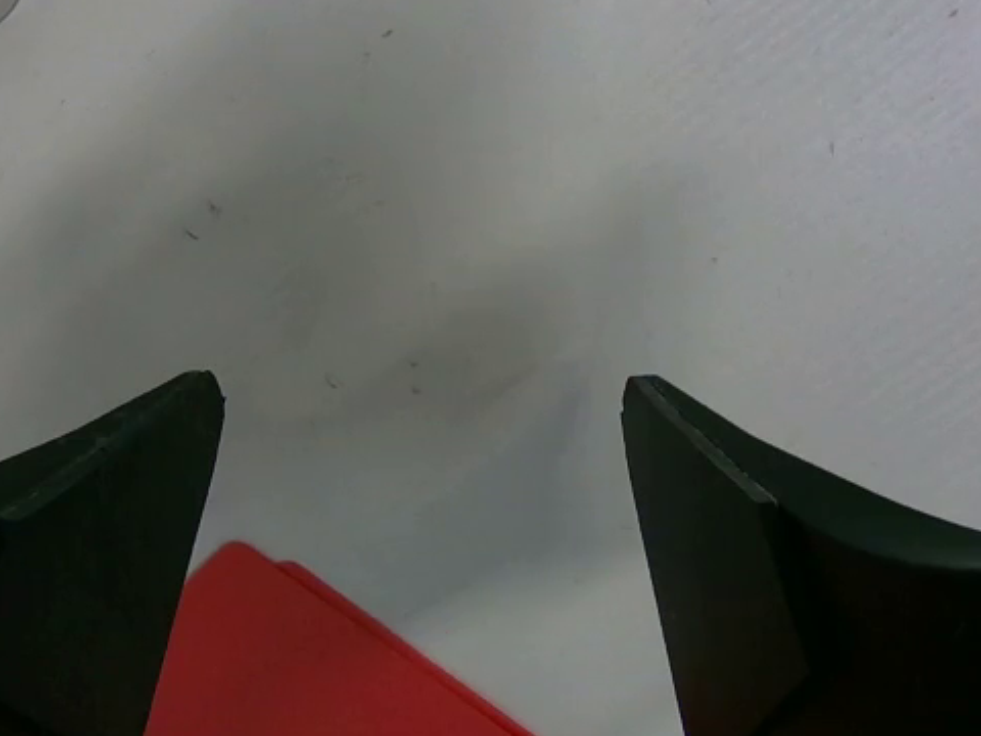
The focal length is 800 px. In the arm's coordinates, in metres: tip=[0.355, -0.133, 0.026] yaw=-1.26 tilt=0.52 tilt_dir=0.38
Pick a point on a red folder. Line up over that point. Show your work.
Red folder: at (285, 683)
Going straight down, the gripper lands at: (428, 335)
Offset right in the image ≈ -0.040 m
Offset up in the image ≈ -0.103 m
Image right, in the arm's axes = (cos(yaw), sin(yaw)) = (cos(-1.26), sin(-1.26)) = (0.306, -0.952)
Image up, in the arm's axes = (-sin(yaw), cos(yaw)) = (0.952, 0.306)
Move = offset right × image right + offset up × image up = -0.040 × (0.306, -0.952) + (-0.103) × (0.952, 0.306) = (-0.110, 0.007) m
Target = tip + move = (0.355, -0.133) + (-0.110, 0.007) = (0.245, -0.126) m
Length of the move = √((-0.110)² + 0.007²) = 0.110 m
Lined up before the move (within 0.02 m)? 0.110 ≥ 0.02, so no
